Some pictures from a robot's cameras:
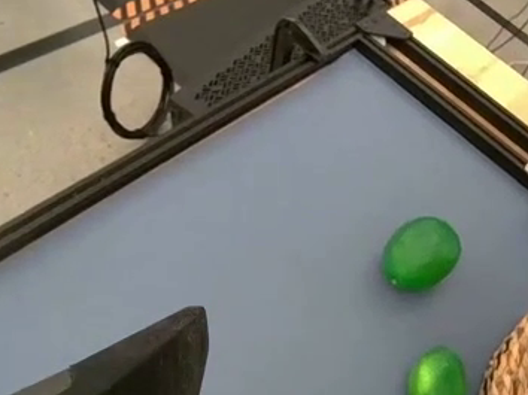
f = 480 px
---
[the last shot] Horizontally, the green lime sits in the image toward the right.
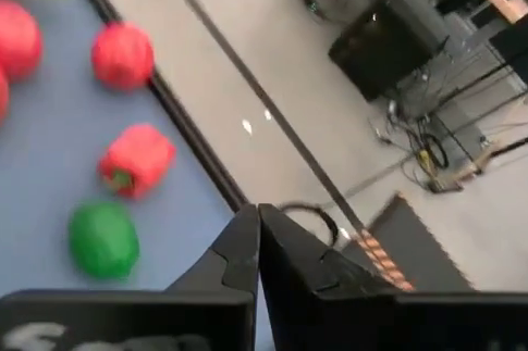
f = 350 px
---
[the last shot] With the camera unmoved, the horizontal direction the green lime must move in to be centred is right.
